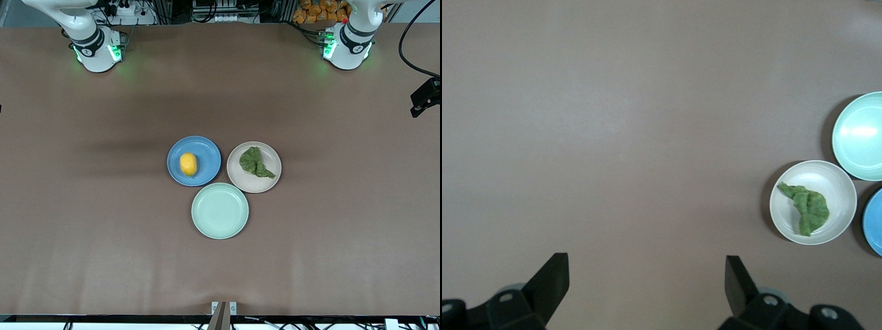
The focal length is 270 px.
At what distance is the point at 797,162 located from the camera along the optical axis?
62.3 cm

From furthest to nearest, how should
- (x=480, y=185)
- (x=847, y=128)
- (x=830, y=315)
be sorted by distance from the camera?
(x=480, y=185)
(x=847, y=128)
(x=830, y=315)

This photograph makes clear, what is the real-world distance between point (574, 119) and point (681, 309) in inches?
21.08

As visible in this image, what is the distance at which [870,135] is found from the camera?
60.4 cm

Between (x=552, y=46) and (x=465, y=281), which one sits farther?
(x=465, y=281)

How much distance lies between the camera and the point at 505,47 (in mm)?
613

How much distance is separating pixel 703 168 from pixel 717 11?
35.3 cm

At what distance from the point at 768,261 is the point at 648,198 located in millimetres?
334

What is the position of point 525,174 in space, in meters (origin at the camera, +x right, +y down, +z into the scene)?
(-0.336, 0.017, 0.642)

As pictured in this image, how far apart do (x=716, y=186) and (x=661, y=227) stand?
0.545 feet

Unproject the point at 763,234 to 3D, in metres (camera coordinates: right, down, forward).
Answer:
(0.242, 0.162, 0.642)

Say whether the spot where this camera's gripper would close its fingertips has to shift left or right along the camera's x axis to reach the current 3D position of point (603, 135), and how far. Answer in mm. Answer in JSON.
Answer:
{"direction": "left", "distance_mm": 132}

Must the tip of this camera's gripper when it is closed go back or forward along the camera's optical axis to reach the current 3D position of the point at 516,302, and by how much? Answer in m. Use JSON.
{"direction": "back", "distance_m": 0.063}

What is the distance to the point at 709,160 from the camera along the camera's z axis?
2.057 feet

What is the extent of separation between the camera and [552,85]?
2.030 feet

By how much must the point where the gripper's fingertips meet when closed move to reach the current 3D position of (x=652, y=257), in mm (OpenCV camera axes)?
(-20, 158, 491)

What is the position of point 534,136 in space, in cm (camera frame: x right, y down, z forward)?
(-30.9, -7.4, 63.2)

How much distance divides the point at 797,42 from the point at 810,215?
396 millimetres

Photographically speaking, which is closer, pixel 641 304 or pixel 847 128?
pixel 847 128

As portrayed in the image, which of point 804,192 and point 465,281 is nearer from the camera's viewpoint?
point 804,192

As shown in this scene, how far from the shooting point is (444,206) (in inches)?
25.79

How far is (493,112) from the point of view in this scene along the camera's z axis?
62.9 cm

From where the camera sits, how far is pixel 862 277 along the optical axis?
0.647 metres

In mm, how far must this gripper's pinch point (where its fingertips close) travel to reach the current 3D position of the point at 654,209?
480

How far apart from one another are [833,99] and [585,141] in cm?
58.4

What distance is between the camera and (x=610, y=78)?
0.614 m

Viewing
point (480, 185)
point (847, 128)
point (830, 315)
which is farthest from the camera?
point (480, 185)
